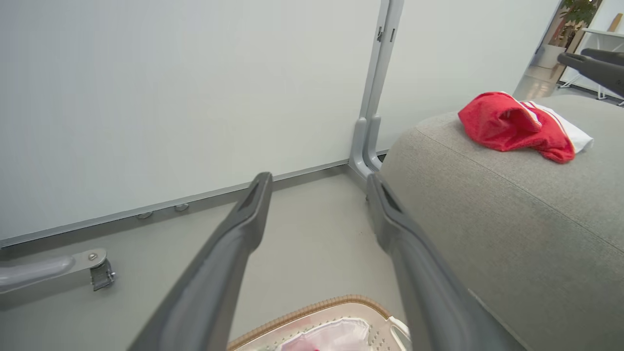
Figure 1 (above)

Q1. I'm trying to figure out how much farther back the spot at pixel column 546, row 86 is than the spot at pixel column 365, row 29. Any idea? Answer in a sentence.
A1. Relative to the spot at pixel column 365, row 29, the spot at pixel column 546, row 86 is further back by 240.3 cm.

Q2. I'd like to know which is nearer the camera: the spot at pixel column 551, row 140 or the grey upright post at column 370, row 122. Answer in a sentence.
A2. Between the spot at pixel column 551, row 140 and the grey upright post at column 370, row 122, the one closer to the camera is the spot at pixel column 551, row 140.

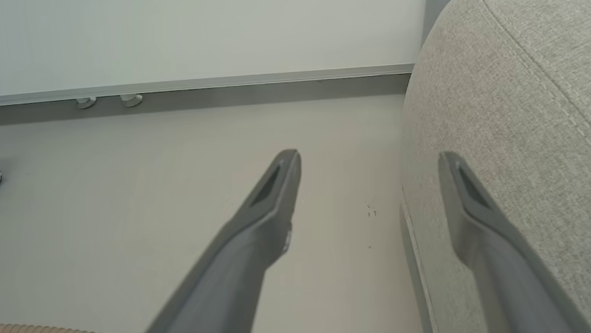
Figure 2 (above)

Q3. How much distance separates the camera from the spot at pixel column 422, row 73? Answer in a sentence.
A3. The spot at pixel column 422, row 73 lies at roughly 27.3 cm from the camera.

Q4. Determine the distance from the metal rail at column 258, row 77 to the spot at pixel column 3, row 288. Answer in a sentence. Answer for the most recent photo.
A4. The real-world distance between the metal rail at column 258, row 77 and the spot at pixel column 3, row 288 is approximately 45.4 cm.

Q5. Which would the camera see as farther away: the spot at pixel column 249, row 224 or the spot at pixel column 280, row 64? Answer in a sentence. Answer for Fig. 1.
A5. Given the spot at pixel column 249, row 224 and the spot at pixel column 280, row 64, the farther one from the lens is the spot at pixel column 280, row 64.

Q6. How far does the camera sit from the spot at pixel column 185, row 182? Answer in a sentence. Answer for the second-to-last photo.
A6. The spot at pixel column 185, row 182 has a depth from the camera of 61.4 cm.

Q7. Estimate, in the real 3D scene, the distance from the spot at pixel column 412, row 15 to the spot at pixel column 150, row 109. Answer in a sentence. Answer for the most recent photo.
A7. The 3D distance between the spot at pixel column 412, row 15 and the spot at pixel column 150, row 109 comes to 52.2 cm.

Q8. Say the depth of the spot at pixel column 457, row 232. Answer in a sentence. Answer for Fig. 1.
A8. Judging by eye, the spot at pixel column 457, row 232 is 44.3 cm from the camera.

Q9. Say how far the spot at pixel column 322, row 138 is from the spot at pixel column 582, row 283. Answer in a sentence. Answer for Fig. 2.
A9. The straight-line distance between the spot at pixel column 322, row 138 and the spot at pixel column 582, row 283 is 49.3 cm.

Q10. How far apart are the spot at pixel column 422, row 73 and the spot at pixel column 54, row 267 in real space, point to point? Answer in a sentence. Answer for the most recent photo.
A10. The direct distance between the spot at pixel column 422, row 73 and the spot at pixel column 54, row 267 works out to 53.4 cm.

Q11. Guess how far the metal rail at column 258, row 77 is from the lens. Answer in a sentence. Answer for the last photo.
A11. Seen from the camera, the metal rail at column 258, row 77 lies at a depth of 61.9 cm.

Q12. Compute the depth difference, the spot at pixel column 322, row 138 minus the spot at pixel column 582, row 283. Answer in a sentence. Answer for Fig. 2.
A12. Subtracting the depth of the spot at pixel column 582, row 283 from that of the spot at pixel column 322, row 138 gives 48.1 cm.

